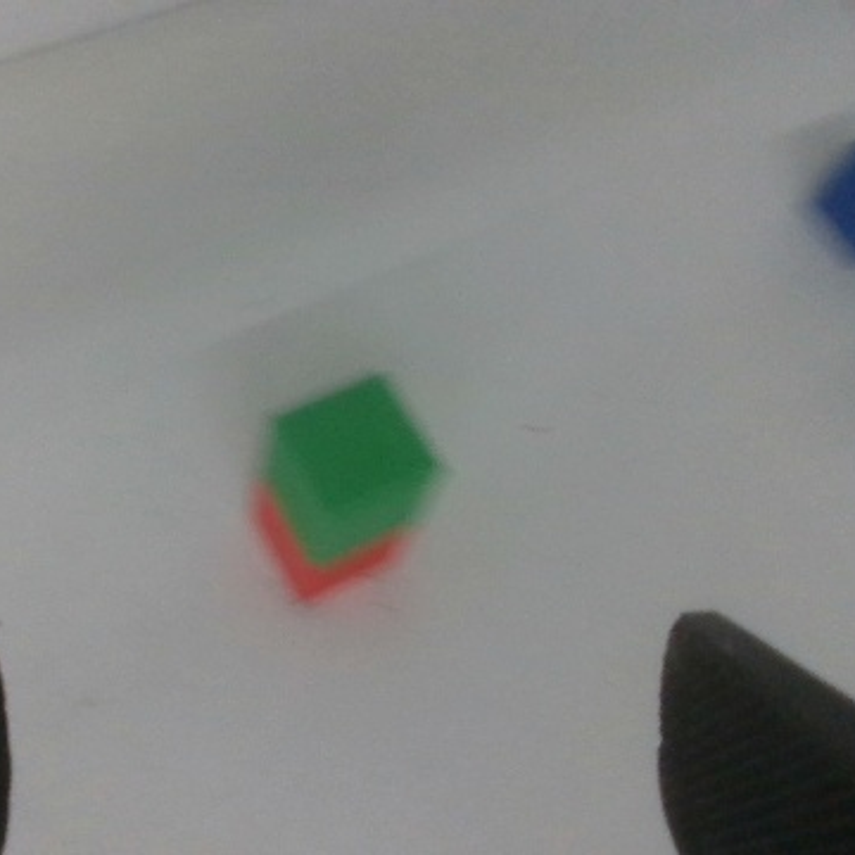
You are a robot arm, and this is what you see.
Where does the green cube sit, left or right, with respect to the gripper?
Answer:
Right
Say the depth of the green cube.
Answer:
Approx. 16 inches
